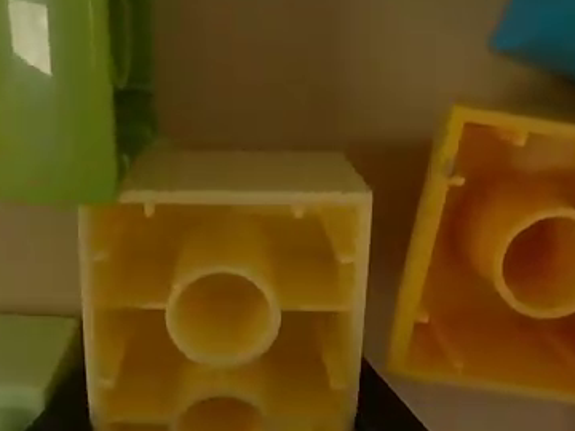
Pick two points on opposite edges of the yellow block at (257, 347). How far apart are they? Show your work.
True span ≈ 3.2 cm
Endpoints: (85, 347), (360, 347)
Span in pixels = 360 − 85 = 275 px
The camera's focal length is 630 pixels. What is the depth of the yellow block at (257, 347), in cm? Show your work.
Distance = focal length × true span / span in pixels = 630 × 3.2 / 275 = 7.3 cm
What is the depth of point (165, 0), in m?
0.091
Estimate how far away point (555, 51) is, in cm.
8.2
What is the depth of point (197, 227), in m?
0.074
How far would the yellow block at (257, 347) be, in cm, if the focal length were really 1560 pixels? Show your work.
Distance = focal length × true span / span in pixels = 1560 × 3.2 / 275 = 18.2 cm
